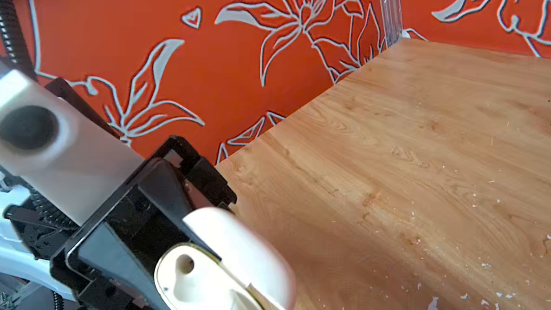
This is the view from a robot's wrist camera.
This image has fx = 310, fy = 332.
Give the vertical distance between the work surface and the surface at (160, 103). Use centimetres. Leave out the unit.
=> 15.0
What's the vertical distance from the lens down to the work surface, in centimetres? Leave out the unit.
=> 35.3
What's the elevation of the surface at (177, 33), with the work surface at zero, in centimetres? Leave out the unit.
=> 24.3
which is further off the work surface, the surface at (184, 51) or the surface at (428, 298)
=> surface at (184, 51)
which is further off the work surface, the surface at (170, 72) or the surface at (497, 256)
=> surface at (170, 72)
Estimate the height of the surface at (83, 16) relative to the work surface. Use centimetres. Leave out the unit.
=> 33.0
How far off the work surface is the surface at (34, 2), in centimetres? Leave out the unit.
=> 37.3
